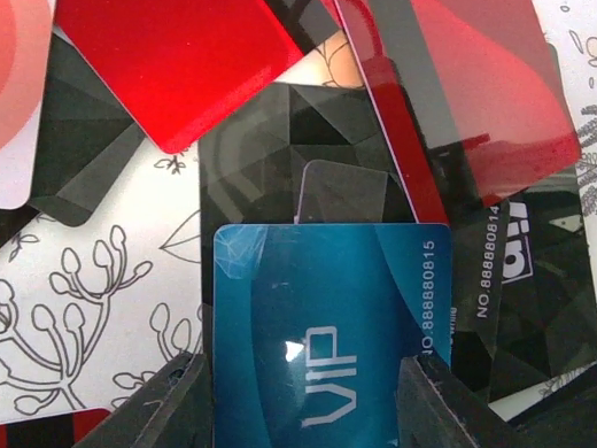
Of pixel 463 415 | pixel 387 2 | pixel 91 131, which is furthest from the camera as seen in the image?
pixel 387 2

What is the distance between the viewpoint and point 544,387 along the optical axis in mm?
129

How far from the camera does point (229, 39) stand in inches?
3.89

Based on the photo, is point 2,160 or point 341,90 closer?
point 2,160

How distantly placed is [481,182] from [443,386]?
2.29 inches

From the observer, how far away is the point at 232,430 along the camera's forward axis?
0.332ft

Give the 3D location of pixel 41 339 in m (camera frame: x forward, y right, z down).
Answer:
(0.090, -0.046, 0.021)

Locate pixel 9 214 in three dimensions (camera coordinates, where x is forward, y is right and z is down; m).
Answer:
(0.087, -0.051, -0.002)

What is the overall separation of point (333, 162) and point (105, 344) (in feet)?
0.191

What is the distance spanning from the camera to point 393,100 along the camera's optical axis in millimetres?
112

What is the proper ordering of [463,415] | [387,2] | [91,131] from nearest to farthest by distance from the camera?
[463,415], [91,131], [387,2]

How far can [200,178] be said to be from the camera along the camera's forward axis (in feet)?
0.324

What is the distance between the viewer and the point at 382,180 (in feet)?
0.364

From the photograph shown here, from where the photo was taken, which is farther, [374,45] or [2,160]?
[374,45]

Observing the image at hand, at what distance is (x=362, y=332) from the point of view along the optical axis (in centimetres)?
10.8

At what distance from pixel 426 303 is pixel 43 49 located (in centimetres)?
9.3

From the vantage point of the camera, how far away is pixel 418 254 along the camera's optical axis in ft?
0.368

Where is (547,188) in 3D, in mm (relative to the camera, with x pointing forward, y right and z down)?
(128, 64, -9)

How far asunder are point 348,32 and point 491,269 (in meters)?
0.066

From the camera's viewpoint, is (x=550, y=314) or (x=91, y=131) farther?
(x=550, y=314)

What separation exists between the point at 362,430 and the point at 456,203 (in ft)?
0.181

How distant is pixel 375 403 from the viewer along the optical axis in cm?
11.0

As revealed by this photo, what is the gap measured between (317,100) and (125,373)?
0.220 feet
